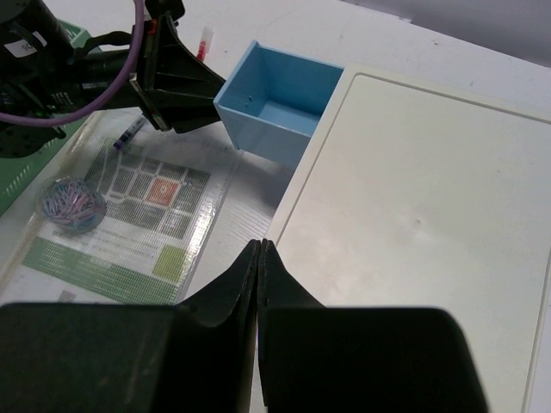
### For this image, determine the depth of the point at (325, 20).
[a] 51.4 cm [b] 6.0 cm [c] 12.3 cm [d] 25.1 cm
a

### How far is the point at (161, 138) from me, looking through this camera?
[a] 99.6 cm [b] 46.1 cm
b

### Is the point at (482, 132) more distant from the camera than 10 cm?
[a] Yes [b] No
a

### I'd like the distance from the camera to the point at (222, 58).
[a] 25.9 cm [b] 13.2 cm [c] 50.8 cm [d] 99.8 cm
c

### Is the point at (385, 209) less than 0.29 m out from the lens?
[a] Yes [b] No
a

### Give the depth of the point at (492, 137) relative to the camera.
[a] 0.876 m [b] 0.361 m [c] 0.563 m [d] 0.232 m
d

